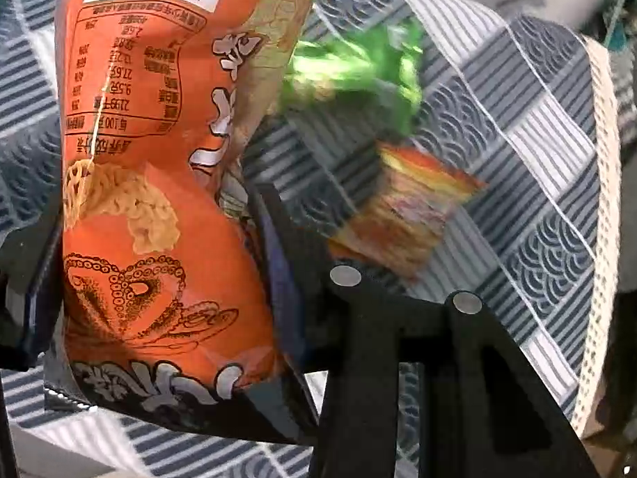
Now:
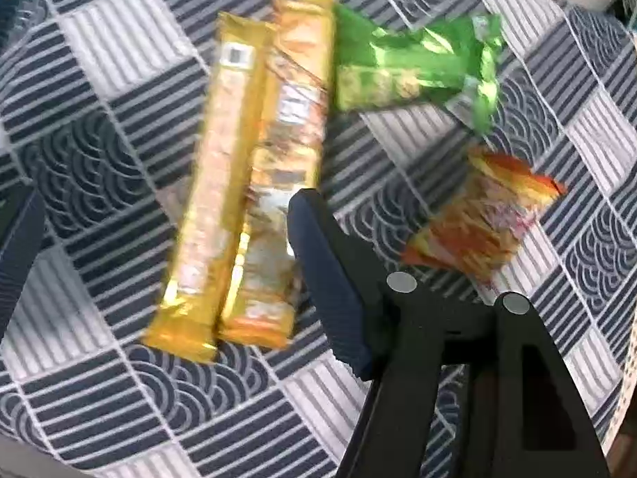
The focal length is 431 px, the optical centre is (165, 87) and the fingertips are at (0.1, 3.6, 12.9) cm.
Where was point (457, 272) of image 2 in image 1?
[381, 266]
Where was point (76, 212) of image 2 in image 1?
[35, 198]
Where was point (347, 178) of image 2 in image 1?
[272, 177]
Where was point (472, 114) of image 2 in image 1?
[392, 117]
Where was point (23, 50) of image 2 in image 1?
out of view
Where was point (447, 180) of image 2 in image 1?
[374, 179]
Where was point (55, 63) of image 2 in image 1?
[23, 73]
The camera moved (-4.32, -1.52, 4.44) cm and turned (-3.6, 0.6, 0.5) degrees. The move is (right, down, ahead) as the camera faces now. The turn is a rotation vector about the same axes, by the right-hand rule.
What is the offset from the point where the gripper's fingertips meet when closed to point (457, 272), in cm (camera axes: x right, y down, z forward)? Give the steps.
Same point in image 1: (381, 266)
Lens distortion: too large to triangulate
Estimated depth ≈ 21.9 cm
Right of the camera ≈ 19.5 cm
Down from the camera ≈ 12.3 cm
Offset = (right, down, depth) - fingertips = (19.5, 12.3, 21.9) - (0.1, 3.6, 12.9) = (19.4, 8.7, 9.0) cm
Between the fingers? no
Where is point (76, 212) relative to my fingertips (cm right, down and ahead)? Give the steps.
Same point in image 1: (35, 198)
Lens distortion: too large to triangulate
Estimated depth ≈ 26.6 cm
Right of the camera ≈ -5.7 cm
Down from the camera ≈ 8.0 cm
Offset = (right, down, depth) - fingertips = (-5.7, 8.0, 26.6) - (0.1, 3.6, 12.9) = (-5.8, 4.4, 13.7) cm
Between the fingers? no
